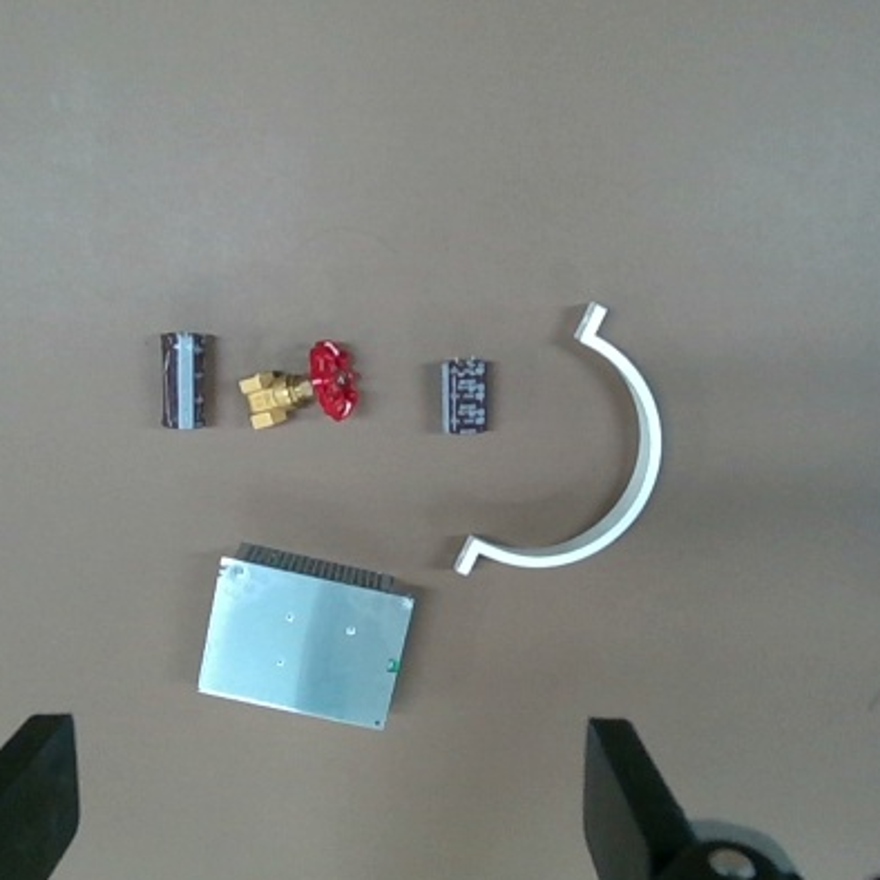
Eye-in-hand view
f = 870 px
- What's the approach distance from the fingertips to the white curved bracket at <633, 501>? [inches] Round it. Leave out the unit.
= 16
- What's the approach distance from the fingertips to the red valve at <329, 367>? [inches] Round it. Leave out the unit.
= 16
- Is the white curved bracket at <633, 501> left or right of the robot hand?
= right
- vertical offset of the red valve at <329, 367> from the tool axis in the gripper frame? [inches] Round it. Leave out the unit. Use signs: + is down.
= -3
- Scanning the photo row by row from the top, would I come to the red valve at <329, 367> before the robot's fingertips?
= yes
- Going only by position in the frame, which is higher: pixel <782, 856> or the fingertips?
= the fingertips
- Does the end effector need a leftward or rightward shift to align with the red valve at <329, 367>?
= left
